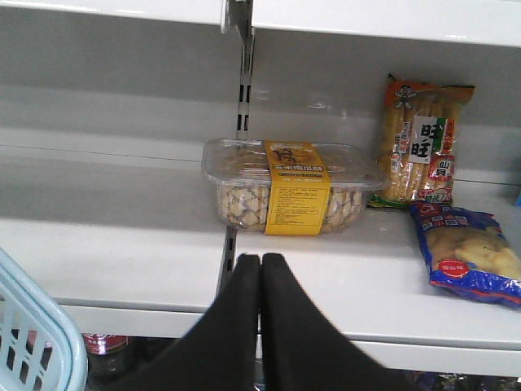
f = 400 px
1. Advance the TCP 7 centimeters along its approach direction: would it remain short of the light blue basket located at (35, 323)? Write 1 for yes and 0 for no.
1
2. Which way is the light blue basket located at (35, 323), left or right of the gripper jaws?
left
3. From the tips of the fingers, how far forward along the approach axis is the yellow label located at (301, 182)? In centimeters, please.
35.4
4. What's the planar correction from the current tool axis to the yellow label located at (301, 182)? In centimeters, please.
5.2 right; 10.6 down
